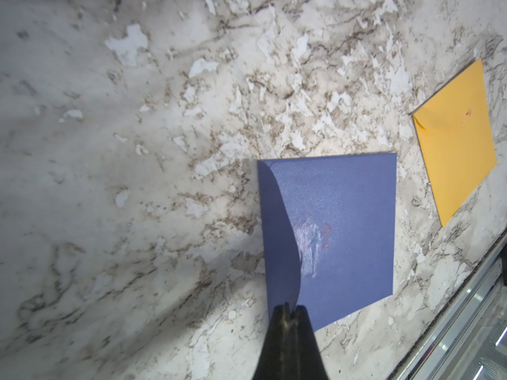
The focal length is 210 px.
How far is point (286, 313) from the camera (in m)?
0.086
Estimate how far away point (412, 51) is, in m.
0.162
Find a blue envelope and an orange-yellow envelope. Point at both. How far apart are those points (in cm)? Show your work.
Blue envelope: at (327, 198), depth: about 13.7 cm
Orange-yellow envelope: at (452, 117), depth: about 19.2 cm
Difference in the image plane: about 14.0 cm
Depth difference = 19.2 - 13.7 = 5.5 cm
Straight-line distance = sqrt(difference in the image plane^2 + depth difference^2) = sqrt(14.0^2 + 5.5^2) = 15.0 cm
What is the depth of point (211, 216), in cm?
10.8
